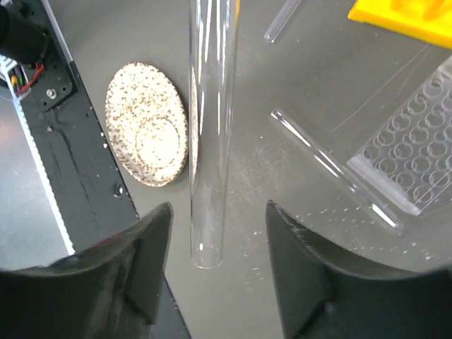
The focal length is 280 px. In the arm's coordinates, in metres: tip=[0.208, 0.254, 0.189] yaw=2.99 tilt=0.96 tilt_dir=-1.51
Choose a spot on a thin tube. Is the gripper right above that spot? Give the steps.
Thin tube: pixel (366, 198)
Spot straight below the gripper: (263, 198)
Error right in the picture ≈ 0.108 m
Error up in the picture ≈ 0.002 m
Picture right, in the arm's axes = (cos(yaw), sin(yaw)) = (cos(2.99), sin(2.99)) = (-0.989, 0.151)
Picture up, in the arm's axes = (-sin(yaw), cos(yaw)) = (-0.151, -0.989)
Move = error right × picture right + error up × picture up = 0.108 × (-0.989, 0.151) + 0.002 × (-0.151, -0.989) = (-0.107, 0.014) m
New position = tip + move = (0.208, 0.254) + (-0.107, 0.014) = (0.101, 0.268) m
Length of the move = √((-0.107)² + 0.014²) = 0.108 m
Lined up (within 0.02 m)? 0.108 ≥ 0.02, so no
